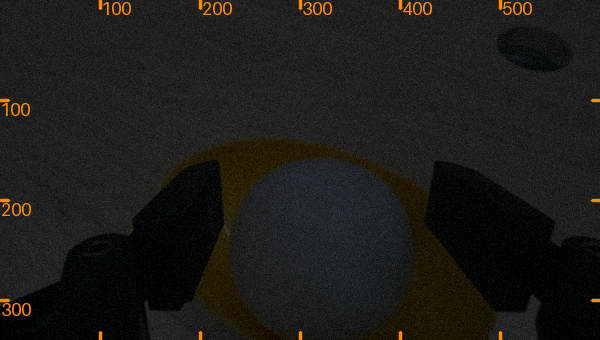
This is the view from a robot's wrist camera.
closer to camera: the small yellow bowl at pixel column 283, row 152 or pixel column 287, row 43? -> small yellow bowl at pixel column 283, row 152
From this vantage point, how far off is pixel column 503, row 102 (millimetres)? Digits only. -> 205
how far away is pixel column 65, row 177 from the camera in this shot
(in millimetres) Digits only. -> 197
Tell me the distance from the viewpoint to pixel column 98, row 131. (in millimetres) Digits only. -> 215
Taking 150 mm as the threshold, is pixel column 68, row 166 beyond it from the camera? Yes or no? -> yes
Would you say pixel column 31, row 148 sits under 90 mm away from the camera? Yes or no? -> no
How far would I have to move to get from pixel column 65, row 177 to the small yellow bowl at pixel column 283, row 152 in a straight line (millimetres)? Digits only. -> 157
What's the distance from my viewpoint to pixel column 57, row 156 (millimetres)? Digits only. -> 207
